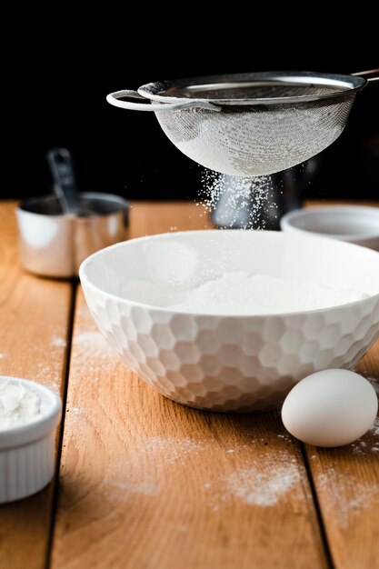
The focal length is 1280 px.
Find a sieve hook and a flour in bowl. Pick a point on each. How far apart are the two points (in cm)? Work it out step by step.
Sieve hook: at (155, 107), depth ≈ 78.6 cm
Flour in bowl: at (243, 294), depth ≈ 89.7 cm
Difference in the image plane ≈ 12.9 cm
Depth difference = 89.7 - 78.6 = 11.1 cm
Straight-line distance = √(difference in the image plane² + depth difference²) = √(12.9² + 11.1²) = 17.0 cm
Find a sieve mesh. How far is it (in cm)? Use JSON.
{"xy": [251, 117], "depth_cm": 84.3}
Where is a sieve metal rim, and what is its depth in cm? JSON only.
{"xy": [252, 80], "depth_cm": 93.8}
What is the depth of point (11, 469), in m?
0.706
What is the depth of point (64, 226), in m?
1.089
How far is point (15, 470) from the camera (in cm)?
70.8
